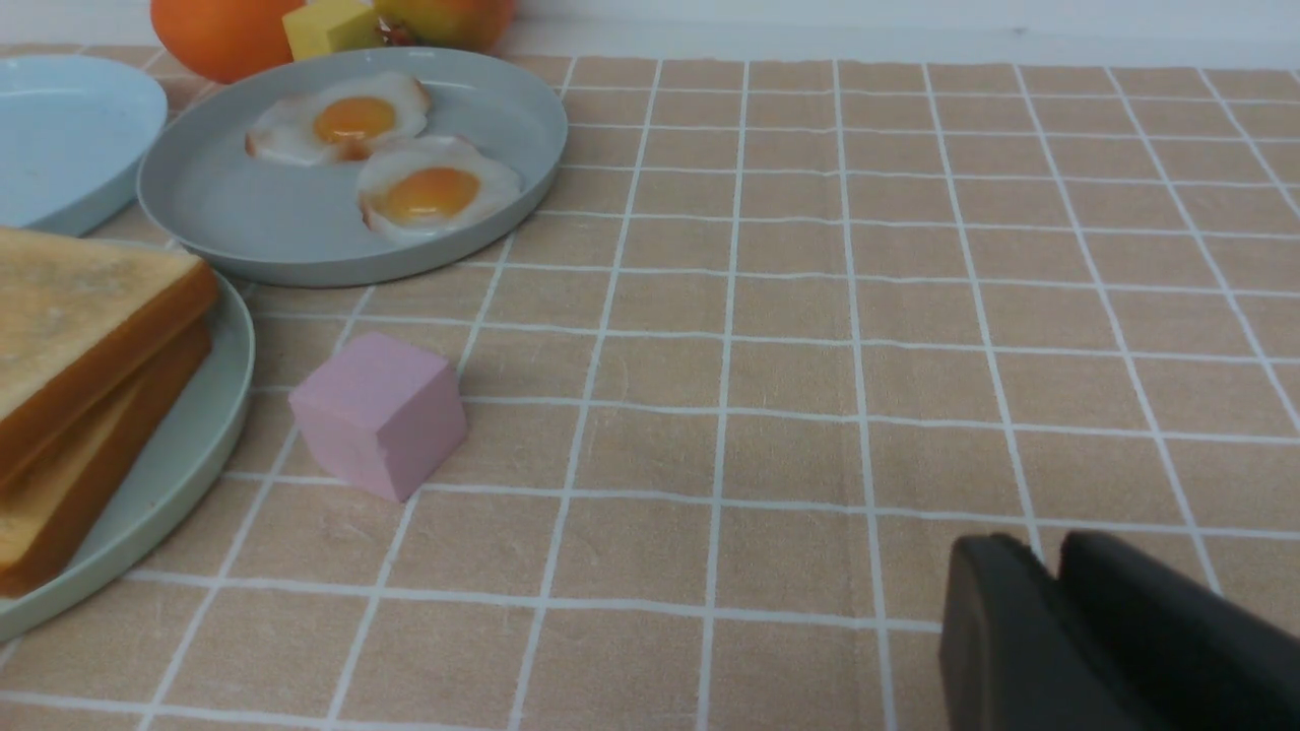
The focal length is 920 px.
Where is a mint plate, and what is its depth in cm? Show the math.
Location: (193, 447)
Edge pixels: (57, 614), (253, 326)
Size in pixels = √((253 - 57)² + (614 - 326)²) = 348 px
Real size ≈ 10.7 cm
Distance = focal length · real size / size in pixels = 920 · 10.7 / 348 = 28.3 cm
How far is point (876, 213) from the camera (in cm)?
40.2
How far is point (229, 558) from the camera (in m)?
0.277
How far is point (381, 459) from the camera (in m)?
0.275
